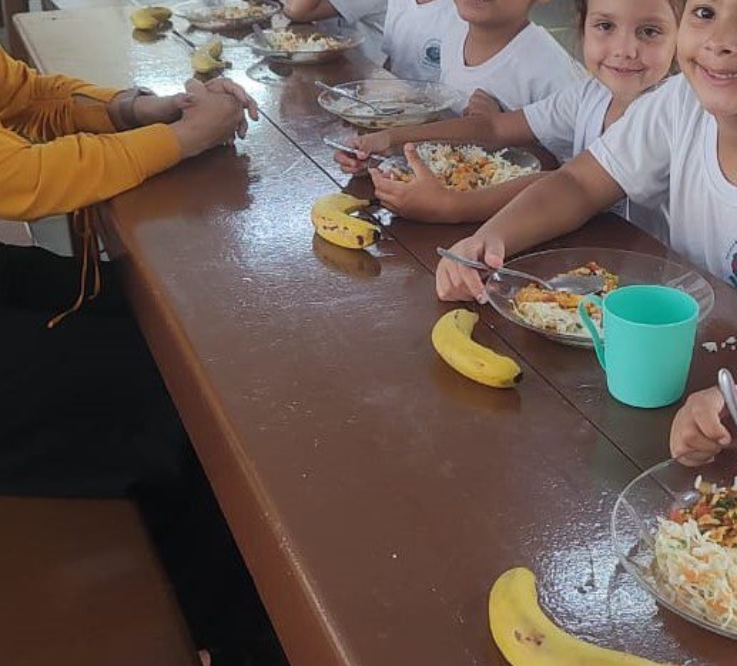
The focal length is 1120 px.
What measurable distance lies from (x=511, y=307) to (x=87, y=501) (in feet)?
2.30

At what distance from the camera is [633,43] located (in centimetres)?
204

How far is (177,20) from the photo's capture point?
319 cm

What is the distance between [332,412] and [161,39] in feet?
6.83

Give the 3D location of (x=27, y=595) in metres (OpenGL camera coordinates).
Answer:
(-0.41, -0.31, -1.42)

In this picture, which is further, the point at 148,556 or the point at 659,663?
the point at 148,556

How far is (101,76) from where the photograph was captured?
2573 millimetres

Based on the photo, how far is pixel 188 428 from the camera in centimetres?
135

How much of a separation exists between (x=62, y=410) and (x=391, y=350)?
65 cm

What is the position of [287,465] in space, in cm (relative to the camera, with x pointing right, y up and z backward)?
(-7, -12, -106)

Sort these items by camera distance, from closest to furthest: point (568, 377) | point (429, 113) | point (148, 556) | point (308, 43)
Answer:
point (568, 377) < point (148, 556) < point (429, 113) < point (308, 43)

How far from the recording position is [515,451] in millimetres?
1066

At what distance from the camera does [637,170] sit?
1663 millimetres

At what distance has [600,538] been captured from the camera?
94 cm

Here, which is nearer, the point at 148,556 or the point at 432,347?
the point at 432,347

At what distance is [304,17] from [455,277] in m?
1.97

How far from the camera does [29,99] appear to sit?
2280 millimetres

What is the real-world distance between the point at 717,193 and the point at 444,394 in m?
0.67

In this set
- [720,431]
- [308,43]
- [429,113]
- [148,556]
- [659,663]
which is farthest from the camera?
[308,43]

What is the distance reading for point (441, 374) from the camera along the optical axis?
1211 mm

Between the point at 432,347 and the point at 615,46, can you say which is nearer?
the point at 432,347

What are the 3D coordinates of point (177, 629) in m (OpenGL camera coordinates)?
(-0.22, -0.34, -1.36)

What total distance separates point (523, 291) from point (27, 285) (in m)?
1.06
